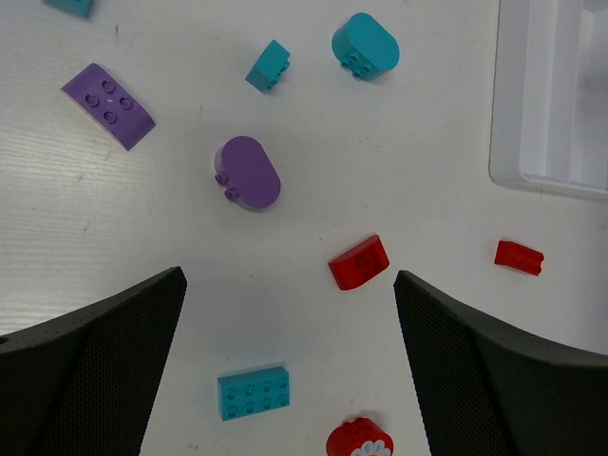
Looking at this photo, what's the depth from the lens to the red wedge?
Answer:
36.5 cm.
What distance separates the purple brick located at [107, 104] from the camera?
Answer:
27.2 cm.
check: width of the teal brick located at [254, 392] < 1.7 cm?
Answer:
No.
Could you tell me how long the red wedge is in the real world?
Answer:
5.9 cm.
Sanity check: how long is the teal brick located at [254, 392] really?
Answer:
6.3 cm.
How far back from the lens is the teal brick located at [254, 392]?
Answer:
32.6 cm.
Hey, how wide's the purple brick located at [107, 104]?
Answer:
3.1 cm.
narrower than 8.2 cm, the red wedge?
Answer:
Yes.
